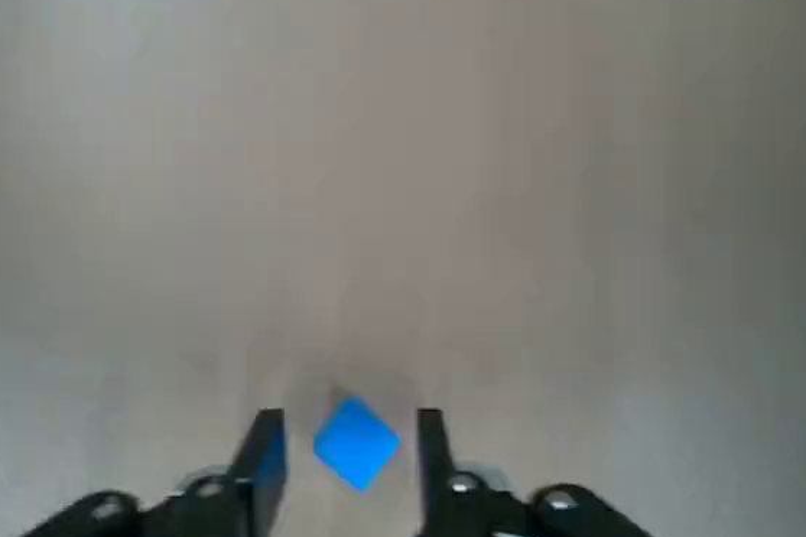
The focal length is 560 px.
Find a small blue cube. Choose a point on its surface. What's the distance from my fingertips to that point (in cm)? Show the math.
Where the fingertips would meet: at (354, 432), depth ≈ 15.6 cm
Small blue cube: at (356, 442), depth ≈ 18.9 cm
Ahead = object depth - fingertip depth = 18.9 - 15.6 = 3.3 cm
Right of the fingertips ≈ -0.1 cm
Down from the fingertips ≈ 1.5 cm
Straight-line distance = √(ahead² + right² + down²) = √(3.3² + (-0.1)² + 1.5²) = 3.6 cm
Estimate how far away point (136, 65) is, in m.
0.21
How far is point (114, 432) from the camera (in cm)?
18.7
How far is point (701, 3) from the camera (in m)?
0.23
